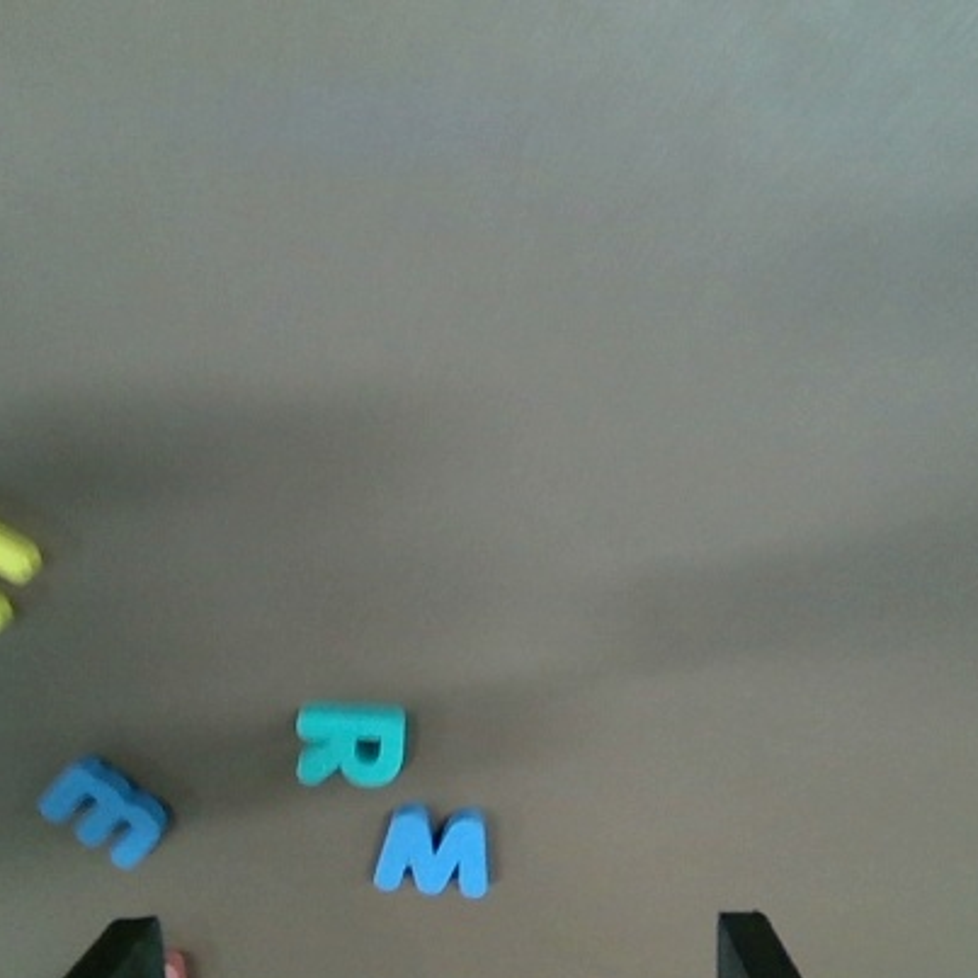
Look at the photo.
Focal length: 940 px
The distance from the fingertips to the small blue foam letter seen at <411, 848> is 154 millimetres.
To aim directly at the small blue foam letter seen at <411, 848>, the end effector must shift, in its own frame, down.
